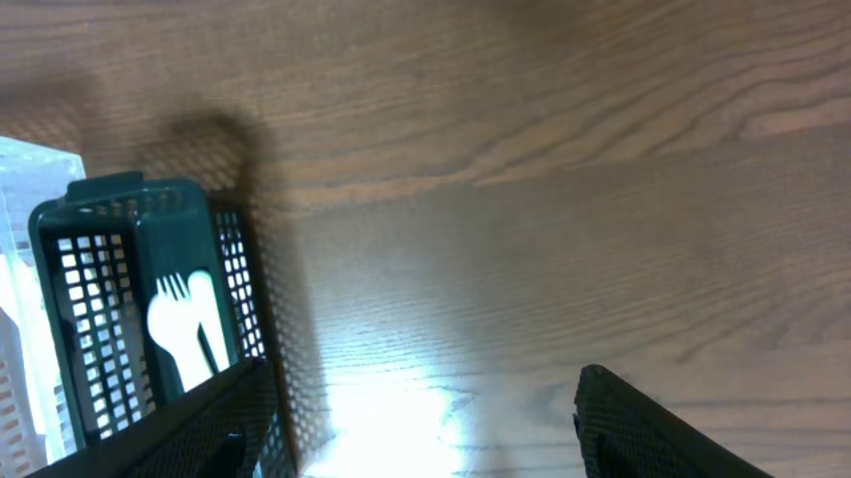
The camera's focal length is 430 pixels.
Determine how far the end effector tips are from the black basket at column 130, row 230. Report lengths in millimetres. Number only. 377
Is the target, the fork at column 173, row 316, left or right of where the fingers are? left
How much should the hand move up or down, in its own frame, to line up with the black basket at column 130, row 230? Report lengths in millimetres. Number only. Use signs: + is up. -78
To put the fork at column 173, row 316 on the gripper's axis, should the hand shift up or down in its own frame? down
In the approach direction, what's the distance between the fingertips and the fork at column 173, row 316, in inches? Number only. 9.3
